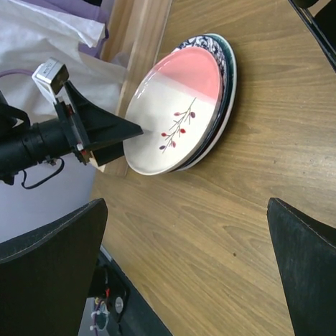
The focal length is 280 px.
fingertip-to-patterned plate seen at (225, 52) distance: 29.4 centimetres
